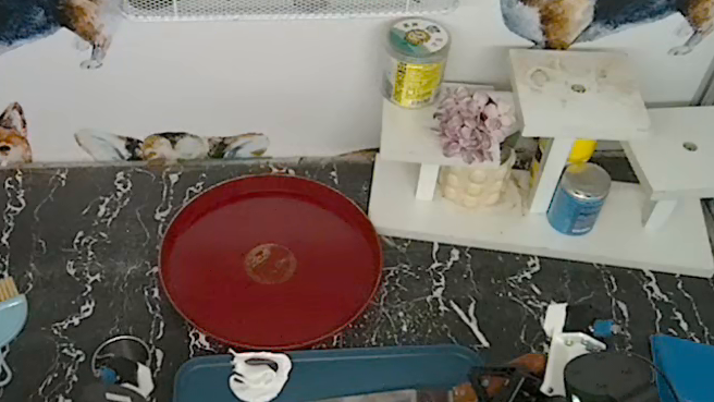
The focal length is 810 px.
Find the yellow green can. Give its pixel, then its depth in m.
(416, 50), 1.025 m
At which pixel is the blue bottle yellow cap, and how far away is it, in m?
(578, 198), 1.080 m
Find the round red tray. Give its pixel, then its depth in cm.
(270, 260), 111.9 cm
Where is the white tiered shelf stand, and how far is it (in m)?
(573, 160), 1.089 m
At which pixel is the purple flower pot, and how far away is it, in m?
(478, 130), 0.967 m
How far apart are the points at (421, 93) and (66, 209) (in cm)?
53.3
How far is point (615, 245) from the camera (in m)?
1.134
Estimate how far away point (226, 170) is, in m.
1.237
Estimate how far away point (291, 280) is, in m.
1.095
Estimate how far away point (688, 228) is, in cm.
113.5
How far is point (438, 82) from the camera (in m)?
1.076
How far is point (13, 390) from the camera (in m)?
0.999
